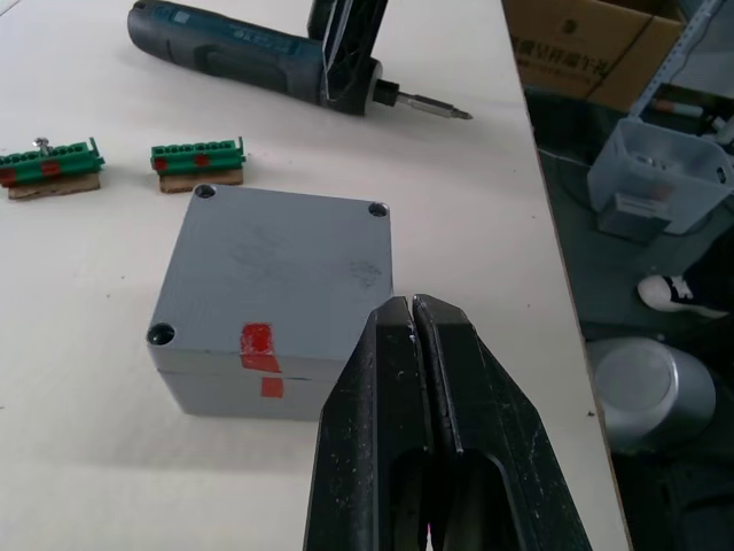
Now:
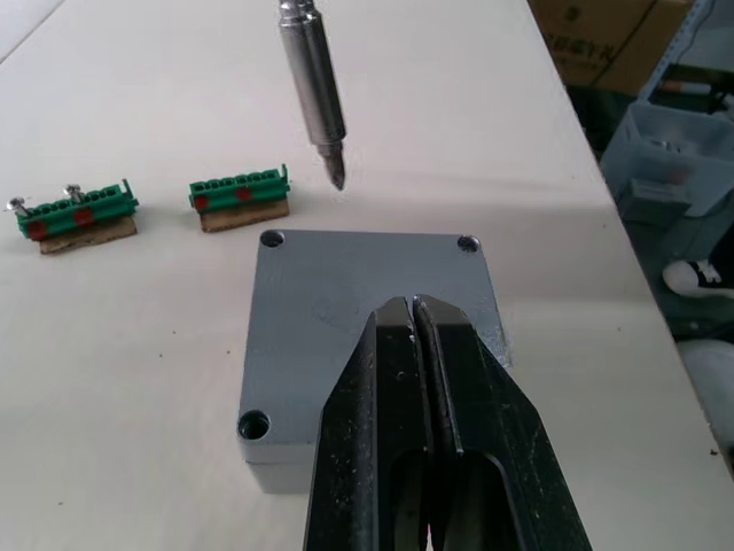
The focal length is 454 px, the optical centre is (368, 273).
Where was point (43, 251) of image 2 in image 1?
[10, 197]
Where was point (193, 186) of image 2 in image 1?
[154, 149]
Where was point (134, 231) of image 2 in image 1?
[97, 186]
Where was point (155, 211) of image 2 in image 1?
[120, 171]
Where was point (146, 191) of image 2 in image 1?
[113, 152]
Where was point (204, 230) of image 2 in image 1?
[162, 190]
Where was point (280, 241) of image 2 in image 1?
[211, 194]
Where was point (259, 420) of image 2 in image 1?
[166, 335]
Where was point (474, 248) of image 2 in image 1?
[383, 214]
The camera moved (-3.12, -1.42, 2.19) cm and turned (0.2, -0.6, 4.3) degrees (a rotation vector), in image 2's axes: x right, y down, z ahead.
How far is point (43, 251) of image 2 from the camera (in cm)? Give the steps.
Match in image 1: (10, 197)
Lens distortion: small
Corrected for the turn = (10, 197) rotated by (-0.2, 0.6, -4.3) degrees = (13, 226)
Disparity in x = 13 - 43 = -30 px
Pixels from centre = 13 - 368 = -355 px
Depth = (focal length × move right - pixels from centre × move ahead) / disparity = (454 × (-3.12) - (-355) × 2.19) / (-30) = (-1416.48 - (-777.45)) / (-30) = -639.03 / (-30) = 21.3 cm
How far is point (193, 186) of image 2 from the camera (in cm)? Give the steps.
Match in image 1: (154, 149)
Lens distortion: small
Corrected for the turn = (154, 149) rotated by (-0.2, 0.6, -4.3) degrees = (151, 167)
Disparity in x = 151 - 193 = -42 px
Pixels from centre = 151 - 368 = -217 px
Depth = (focal length × move right - pixels from centre × move ahead) / disparity = (454 × (-3.12) - (-217) × 2.19) / (-42) = (-1416.48 - (-475.23)) / (-42) = -941.25 / (-42) = 22.4 cm
